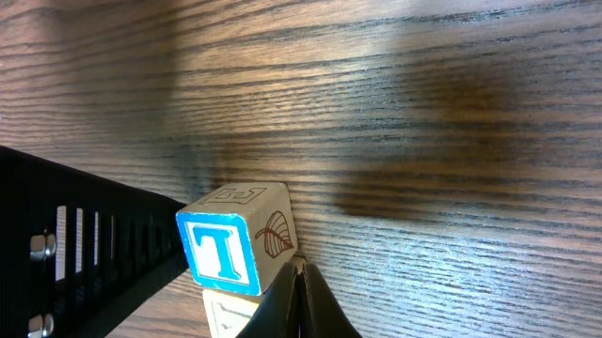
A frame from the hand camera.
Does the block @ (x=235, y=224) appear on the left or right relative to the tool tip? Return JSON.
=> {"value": "left"}
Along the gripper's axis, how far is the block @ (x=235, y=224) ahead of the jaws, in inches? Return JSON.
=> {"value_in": 0.3}
